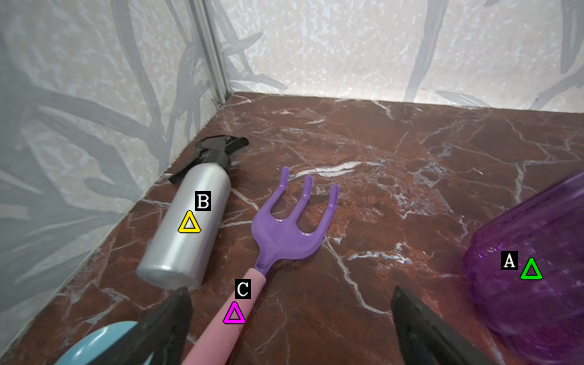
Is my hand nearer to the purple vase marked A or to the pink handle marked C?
the pink handle

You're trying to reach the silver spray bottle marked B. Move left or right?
left

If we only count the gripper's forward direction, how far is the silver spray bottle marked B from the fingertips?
81 millimetres

